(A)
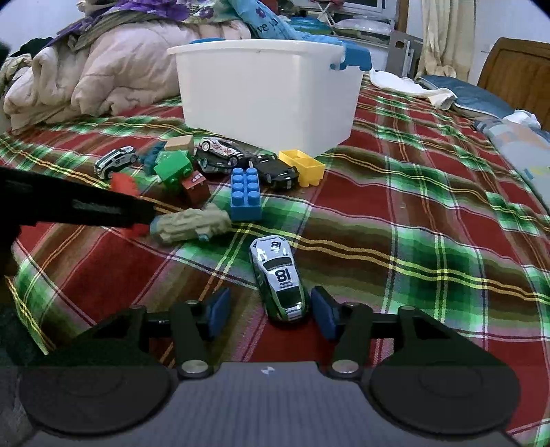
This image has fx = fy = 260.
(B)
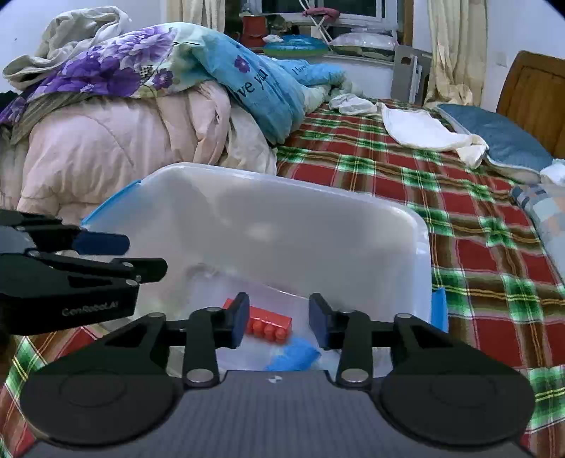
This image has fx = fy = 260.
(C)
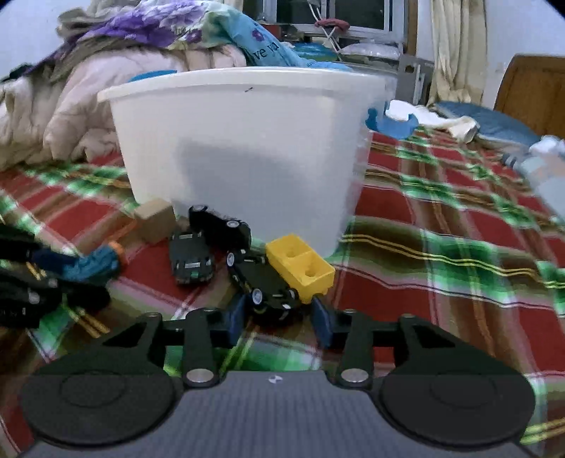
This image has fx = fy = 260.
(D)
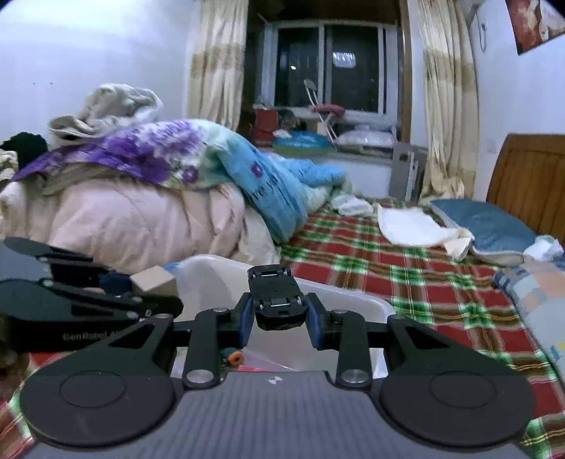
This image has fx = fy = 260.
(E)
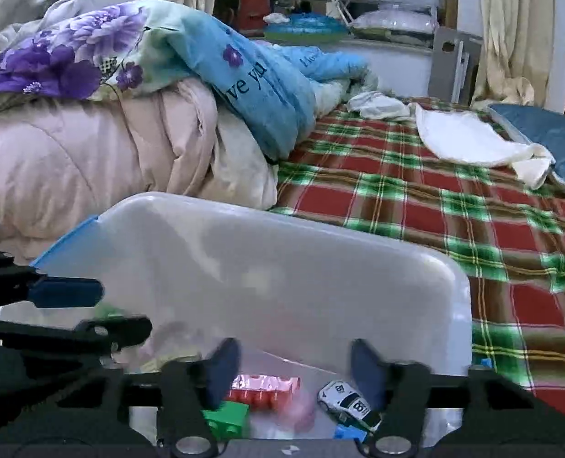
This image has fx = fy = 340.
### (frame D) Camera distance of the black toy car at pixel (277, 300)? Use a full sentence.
The black toy car at pixel (277, 300) sits 13.1 cm from the camera.

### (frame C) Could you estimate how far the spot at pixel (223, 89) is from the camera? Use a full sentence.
In camera coordinates, the spot at pixel (223, 89) has a depth of 14.9 cm.

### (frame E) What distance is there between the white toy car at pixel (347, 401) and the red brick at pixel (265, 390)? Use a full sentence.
The red brick at pixel (265, 390) lies at a distance from the white toy car at pixel (347, 401) of about 6.6 cm.

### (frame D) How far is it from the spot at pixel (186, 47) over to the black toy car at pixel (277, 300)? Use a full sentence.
The distance of the spot at pixel (186, 47) from the black toy car at pixel (277, 300) is about 262.7 cm.

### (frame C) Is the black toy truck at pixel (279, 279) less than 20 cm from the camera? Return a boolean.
true

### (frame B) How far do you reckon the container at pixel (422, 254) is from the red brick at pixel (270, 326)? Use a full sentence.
distance from the container at pixel (422, 254) to the red brick at pixel (270, 326) is roughly 15.9 cm

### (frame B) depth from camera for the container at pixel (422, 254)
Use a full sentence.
The distance from the camera to the container at pixel (422, 254) comes out to 16.1 cm.

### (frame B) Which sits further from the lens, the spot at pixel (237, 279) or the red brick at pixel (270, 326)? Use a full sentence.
From the camera's viewpoint, the farther of the red brick at pixel (270, 326) and the spot at pixel (237, 279) is the spot at pixel (237, 279).

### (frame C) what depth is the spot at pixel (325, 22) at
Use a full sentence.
By my estimate, the spot at pixel (325, 22) is 176.1 cm from the camera.

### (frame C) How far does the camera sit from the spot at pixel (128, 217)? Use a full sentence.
The distance from the camera to the spot at pixel (128, 217) is 24.8 cm.

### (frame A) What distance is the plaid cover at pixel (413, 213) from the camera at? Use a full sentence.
The distance from the camera to the plaid cover at pixel (413, 213) comes out to 22.2 cm.

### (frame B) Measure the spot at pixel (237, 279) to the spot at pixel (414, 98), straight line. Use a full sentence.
The direct distance between the spot at pixel (237, 279) and the spot at pixel (414, 98) works out to 191.8 cm.

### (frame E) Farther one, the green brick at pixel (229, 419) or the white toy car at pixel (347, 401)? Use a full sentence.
Between the green brick at pixel (229, 419) and the white toy car at pixel (347, 401), the greater distance from the camera belongs to the white toy car.

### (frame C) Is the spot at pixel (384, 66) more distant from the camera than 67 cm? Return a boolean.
true

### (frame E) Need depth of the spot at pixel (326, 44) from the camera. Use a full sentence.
The distance from the camera to the spot at pixel (326, 44) is 173.5 cm.

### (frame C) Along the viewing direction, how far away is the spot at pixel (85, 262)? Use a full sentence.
The distance between the lens and the spot at pixel (85, 262) is 16.0 cm.

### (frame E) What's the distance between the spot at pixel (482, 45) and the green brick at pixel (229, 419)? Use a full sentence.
Measured in 3D, the distance from the spot at pixel (482, 45) to the green brick at pixel (229, 419) is 196.5 cm.

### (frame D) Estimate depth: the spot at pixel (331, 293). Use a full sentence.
Relative to the camera, the spot at pixel (331, 293) sits at a depth of 28.7 cm.

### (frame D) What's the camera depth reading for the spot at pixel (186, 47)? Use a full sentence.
Along the camera's viewing axis, the spot at pixel (186, 47) is 185.9 cm out.

